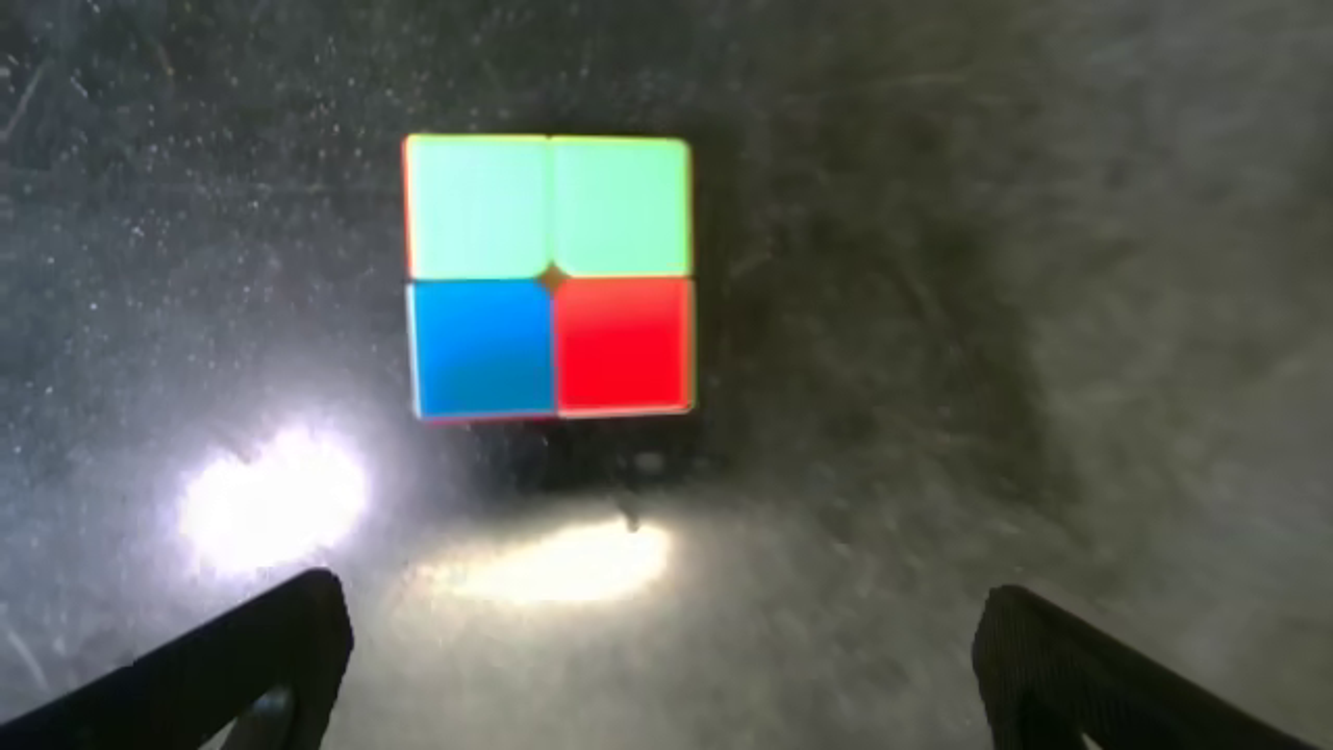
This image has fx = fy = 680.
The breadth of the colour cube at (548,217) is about 5.0 centimetres.
